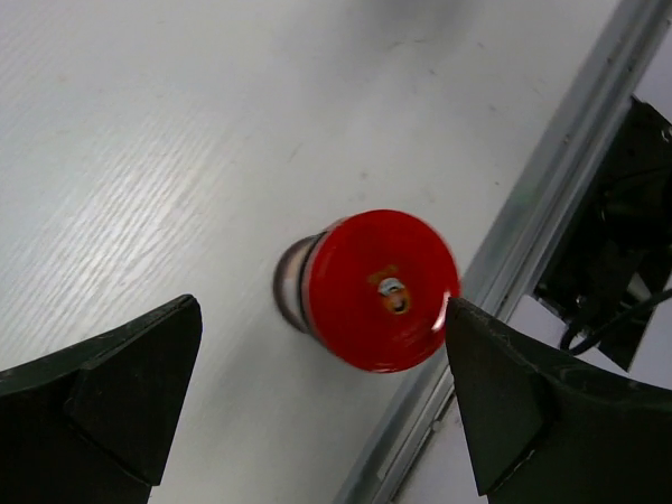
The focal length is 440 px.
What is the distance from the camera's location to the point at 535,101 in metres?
0.36

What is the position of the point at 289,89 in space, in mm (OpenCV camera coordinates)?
(-32, -114, 308)

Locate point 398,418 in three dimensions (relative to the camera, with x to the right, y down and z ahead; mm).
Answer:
(45, 119, 313)

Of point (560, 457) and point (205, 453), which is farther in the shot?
point (205, 453)

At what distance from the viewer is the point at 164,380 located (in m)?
0.12

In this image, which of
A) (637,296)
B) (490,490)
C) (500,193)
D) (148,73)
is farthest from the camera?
(637,296)

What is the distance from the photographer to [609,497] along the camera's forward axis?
0.200 ft

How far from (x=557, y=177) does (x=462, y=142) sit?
0.09m

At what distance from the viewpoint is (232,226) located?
292mm

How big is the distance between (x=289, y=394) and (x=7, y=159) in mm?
226

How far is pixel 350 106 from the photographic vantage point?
1.046 ft

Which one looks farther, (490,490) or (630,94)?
(630,94)

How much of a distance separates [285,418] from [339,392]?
0.04 meters

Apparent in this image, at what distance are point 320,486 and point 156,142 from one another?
0.25 meters

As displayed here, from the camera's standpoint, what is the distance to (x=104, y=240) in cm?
27.1

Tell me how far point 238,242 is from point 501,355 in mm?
224

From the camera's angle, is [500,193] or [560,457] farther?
[500,193]

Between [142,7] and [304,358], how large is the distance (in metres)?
0.26

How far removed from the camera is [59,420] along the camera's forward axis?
7.6 cm

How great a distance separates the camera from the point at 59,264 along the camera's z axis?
0.26m

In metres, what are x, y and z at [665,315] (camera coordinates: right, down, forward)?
(0.291, 0.056, 0.382)

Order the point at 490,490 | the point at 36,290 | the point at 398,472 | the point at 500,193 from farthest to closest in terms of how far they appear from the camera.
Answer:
the point at 500,193 > the point at 398,472 > the point at 36,290 > the point at 490,490

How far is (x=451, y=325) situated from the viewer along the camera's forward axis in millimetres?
138
